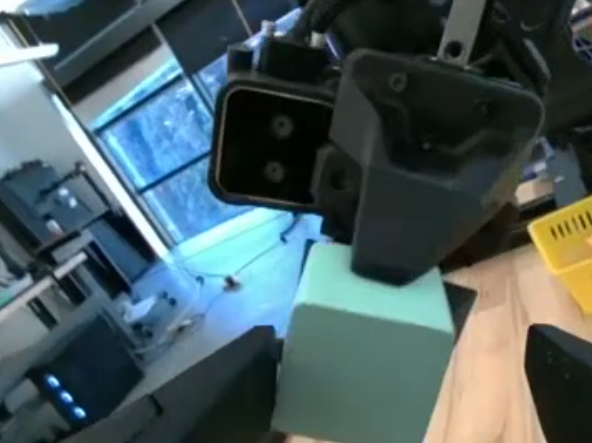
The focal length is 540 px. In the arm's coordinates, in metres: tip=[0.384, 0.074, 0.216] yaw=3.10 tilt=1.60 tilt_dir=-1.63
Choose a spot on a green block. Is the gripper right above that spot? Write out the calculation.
Green block: pixel (370, 329)
Spot straight below the gripper: (401, 351)
Gap right in the image ≈ -0.001 m
Gap up in the image ≈ -0.011 m, ignoring height (the point only appears above the landing spot because of the viewpoint)
Image right, in the arm's axes = (cos(yaw), sin(yaw)) = (cos(3.10), sin(3.10)) = (-0.999, 0.042)
Image up, in the arm's axes = (-sin(yaw), cos(yaw)) = (-0.042, -0.999)
Move = gap right × image right + gap up × image up = -0.001 × (-0.999, 0.042) + (-0.011) × (-0.042, -0.999) = (0.001, 0.011) m
New position = tip + move = (0.384, 0.074) + (0.001, 0.011) = (0.385, 0.085) m
Length of the move = √(0.001² + 0.011²) = 0.011 m
Lined up (within 0.02 m)? 0.011 < 0.02, so yes
